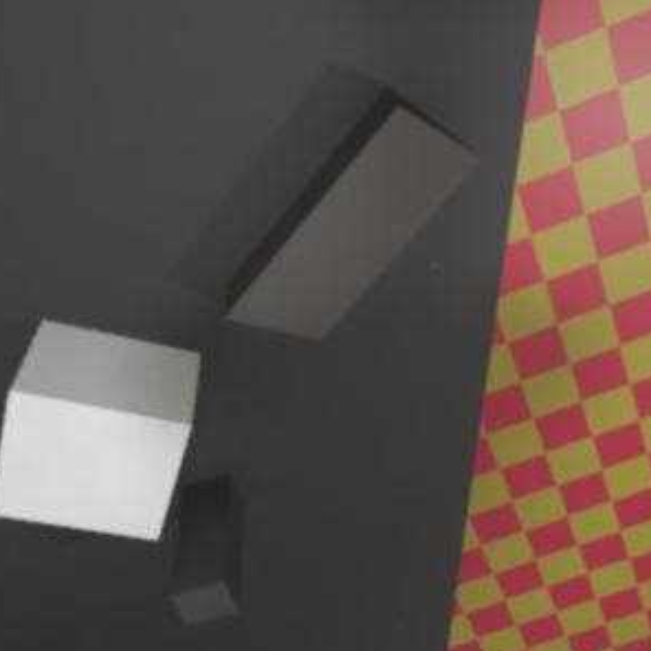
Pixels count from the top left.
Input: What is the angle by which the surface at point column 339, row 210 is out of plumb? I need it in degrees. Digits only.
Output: 61
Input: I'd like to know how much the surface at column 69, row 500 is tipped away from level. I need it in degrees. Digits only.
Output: 0
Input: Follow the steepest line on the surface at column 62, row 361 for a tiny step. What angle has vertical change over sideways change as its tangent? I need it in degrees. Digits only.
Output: 90
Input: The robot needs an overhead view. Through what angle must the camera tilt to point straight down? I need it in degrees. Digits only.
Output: 33
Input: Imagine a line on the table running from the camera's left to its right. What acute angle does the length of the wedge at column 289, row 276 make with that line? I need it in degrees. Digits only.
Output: 52
